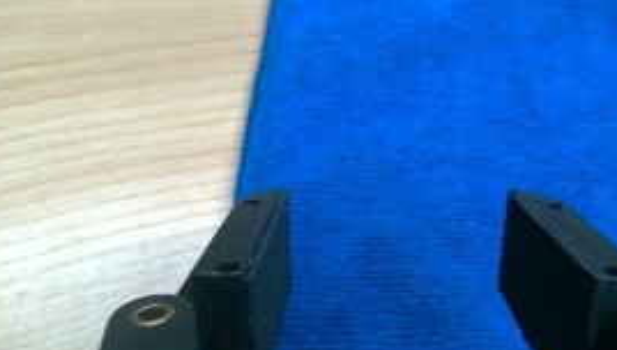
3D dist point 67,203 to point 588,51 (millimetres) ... 205
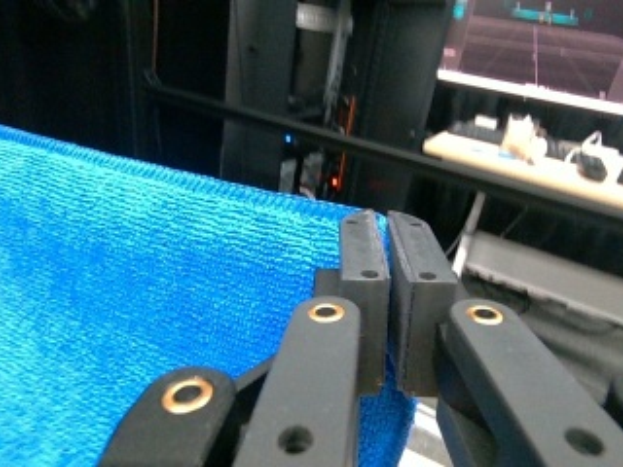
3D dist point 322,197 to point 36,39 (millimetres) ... 1199
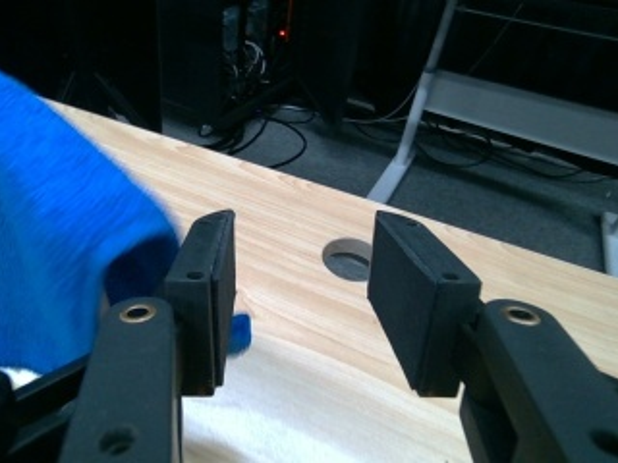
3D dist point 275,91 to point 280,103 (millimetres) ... 130
